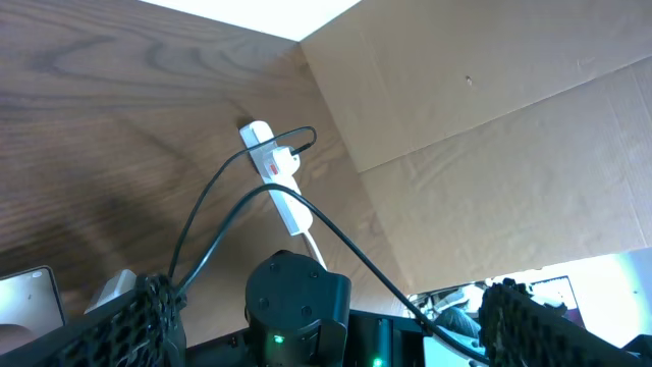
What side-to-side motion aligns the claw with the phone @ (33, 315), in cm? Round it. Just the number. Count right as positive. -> -22
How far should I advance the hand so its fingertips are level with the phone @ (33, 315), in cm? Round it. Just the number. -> 10
